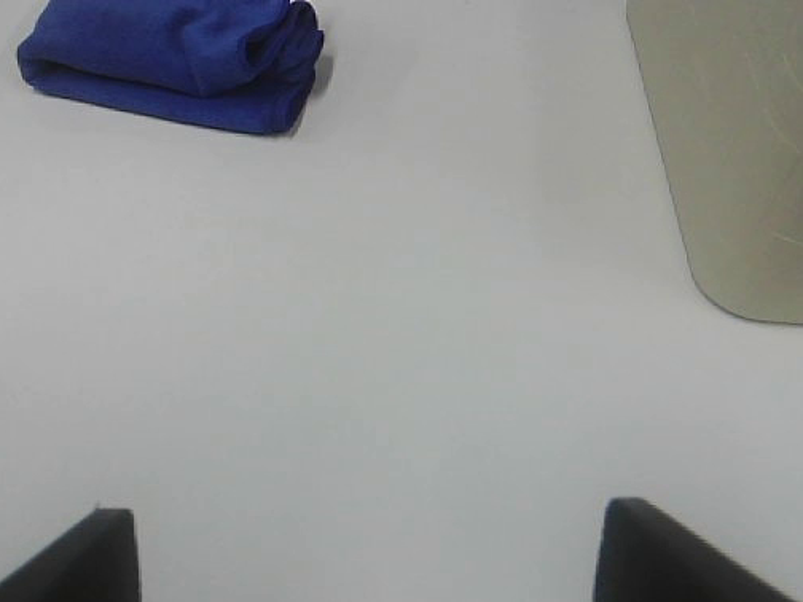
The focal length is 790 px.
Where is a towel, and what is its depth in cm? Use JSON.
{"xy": [174, 59], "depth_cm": 47.7}
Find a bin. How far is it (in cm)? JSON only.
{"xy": [762, 152], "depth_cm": 34.3}
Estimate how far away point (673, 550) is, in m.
0.099
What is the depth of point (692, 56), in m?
0.415
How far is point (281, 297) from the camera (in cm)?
43.4
